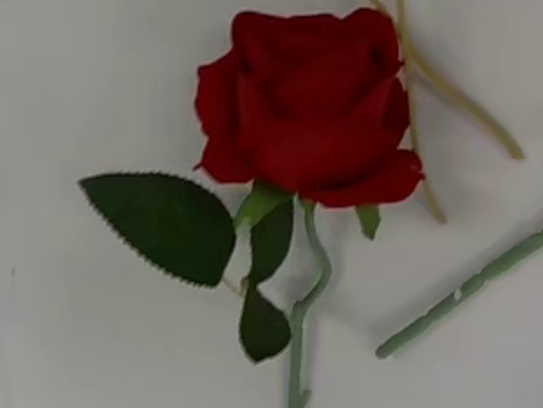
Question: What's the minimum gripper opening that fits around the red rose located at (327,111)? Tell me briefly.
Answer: Somewhere near 8.1 centimeters.

